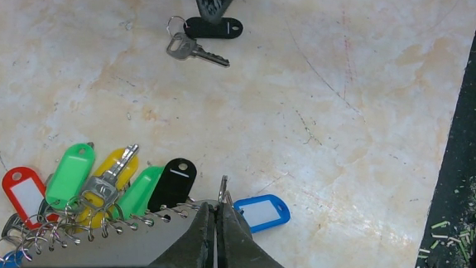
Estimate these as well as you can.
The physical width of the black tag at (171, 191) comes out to 2.2 cm.
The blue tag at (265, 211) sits 20.6 cm from the camera.
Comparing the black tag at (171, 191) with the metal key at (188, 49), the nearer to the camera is the black tag.
